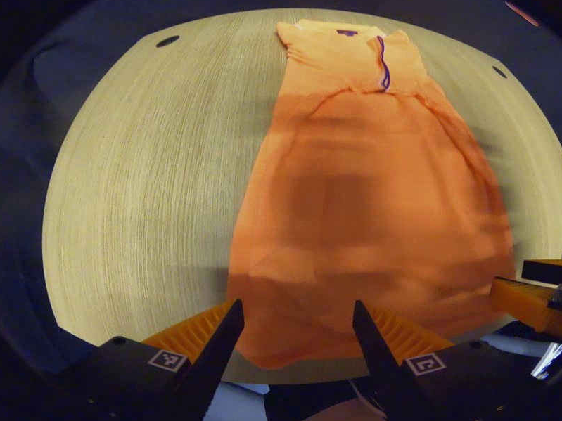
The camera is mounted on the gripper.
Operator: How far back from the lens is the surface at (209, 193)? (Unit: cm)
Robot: 21.4 cm.
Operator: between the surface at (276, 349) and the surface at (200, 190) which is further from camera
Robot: The surface at (200, 190).
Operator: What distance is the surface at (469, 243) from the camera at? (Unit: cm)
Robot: 19.2 cm.
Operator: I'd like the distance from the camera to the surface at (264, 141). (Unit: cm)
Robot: 22.8 cm.
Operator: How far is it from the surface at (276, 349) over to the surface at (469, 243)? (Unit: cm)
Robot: 25.0 cm.
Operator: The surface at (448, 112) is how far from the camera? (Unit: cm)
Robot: 23.0 cm.
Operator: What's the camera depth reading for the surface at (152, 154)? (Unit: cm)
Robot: 22.9 cm.
